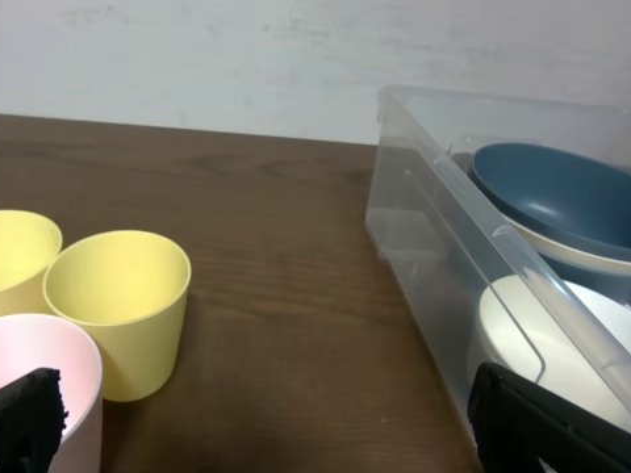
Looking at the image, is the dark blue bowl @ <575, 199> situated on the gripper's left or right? Right
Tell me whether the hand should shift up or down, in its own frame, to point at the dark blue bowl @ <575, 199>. Down
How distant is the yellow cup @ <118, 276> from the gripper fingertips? 20.0 cm
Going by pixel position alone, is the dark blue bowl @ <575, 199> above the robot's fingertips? Yes
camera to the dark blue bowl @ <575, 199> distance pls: 40.2 cm
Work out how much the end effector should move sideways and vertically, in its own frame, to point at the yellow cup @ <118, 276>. Left by 8.9 cm; down by 7.1 cm
